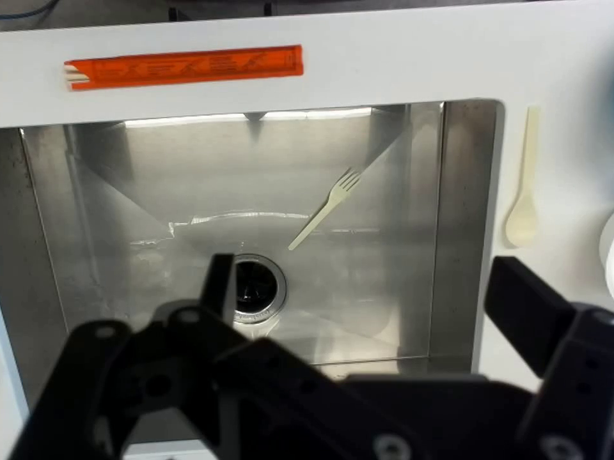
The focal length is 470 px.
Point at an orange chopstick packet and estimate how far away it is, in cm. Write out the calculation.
Location: (186, 66)
Opposite edges: (66, 75), (302, 60)
Span in pixels = √((302 − 66)² + (75 − 60)²) = 236 px
Real span ≈ 22.3 cm
Distance = focal length × real span ÷ span in pixels = 470 × 22.3 ÷ 236 = 44.4 cm
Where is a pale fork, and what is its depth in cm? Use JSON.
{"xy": [327, 207], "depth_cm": 66.8}
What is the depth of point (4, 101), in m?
0.45
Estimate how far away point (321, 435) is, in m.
0.07
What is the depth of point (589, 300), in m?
0.54
